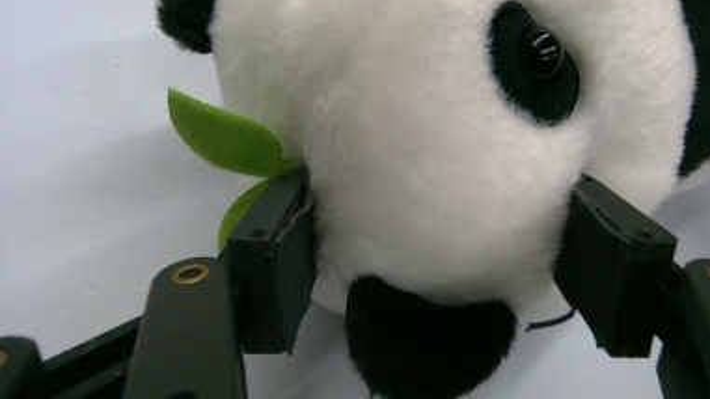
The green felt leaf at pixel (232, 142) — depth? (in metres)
0.083 metres.

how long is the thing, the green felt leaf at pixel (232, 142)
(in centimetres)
Roughly 2.7 centimetres at its longest.

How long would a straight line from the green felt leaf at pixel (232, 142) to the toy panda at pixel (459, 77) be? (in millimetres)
Roughly 50 millimetres.

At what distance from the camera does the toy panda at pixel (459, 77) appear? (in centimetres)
That's 8.7 centimetres.

